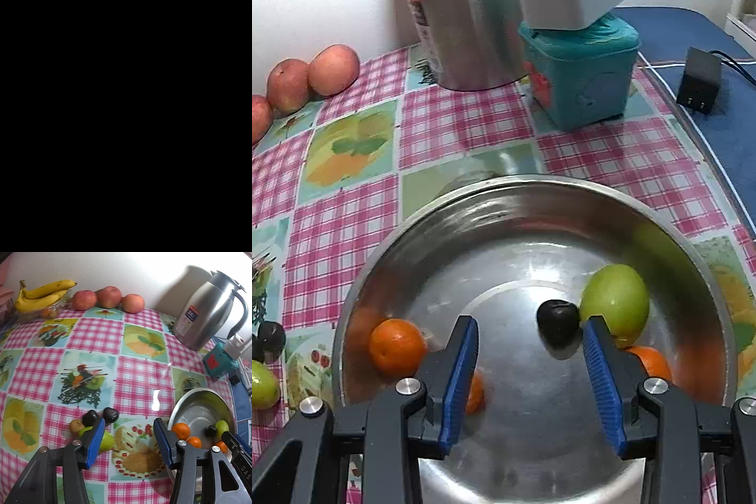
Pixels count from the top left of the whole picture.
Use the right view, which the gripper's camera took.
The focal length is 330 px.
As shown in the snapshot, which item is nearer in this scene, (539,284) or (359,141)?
(539,284)

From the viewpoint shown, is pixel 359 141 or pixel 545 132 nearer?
pixel 545 132

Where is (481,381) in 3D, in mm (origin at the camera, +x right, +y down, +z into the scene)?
(-13, 70, 168)

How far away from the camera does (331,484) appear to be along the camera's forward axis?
5.2 cm

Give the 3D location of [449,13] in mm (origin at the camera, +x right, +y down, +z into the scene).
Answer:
(-53, -208, 229)

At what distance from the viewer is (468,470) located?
6.40 inches

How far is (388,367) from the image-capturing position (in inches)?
6.80

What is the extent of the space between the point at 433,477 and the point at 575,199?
0.193 metres

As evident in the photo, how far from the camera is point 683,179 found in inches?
8.70

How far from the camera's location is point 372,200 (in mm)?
261

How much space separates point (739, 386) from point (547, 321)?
0.132 meters

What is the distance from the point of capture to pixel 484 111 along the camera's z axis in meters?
0.284

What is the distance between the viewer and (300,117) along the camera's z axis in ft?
1.159

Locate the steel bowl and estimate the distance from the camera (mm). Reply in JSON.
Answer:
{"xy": [530, 206], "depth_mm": 209}

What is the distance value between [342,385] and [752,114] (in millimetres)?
417

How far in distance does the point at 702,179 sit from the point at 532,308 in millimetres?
165

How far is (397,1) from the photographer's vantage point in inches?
12.56
